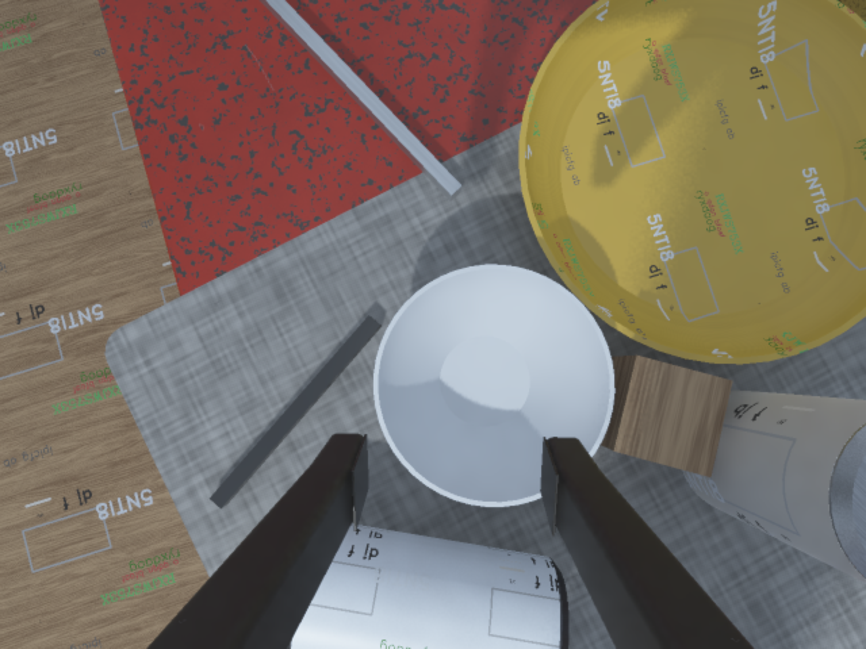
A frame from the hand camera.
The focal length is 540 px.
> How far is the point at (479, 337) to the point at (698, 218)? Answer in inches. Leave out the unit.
5.5
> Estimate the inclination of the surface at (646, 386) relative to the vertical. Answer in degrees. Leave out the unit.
90
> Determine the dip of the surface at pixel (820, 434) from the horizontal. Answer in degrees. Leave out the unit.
90
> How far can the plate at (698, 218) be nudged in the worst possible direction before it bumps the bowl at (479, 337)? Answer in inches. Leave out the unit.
0.6
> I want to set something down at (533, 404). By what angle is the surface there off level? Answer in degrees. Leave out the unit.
49
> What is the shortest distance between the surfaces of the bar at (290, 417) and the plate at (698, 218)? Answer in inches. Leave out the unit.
3.7
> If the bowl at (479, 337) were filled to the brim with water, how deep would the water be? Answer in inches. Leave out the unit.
1.8
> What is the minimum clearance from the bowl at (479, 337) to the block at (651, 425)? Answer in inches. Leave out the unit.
0.3
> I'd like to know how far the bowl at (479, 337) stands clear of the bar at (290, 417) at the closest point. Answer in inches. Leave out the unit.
1.1
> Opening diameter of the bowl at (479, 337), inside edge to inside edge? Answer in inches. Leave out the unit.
4.2
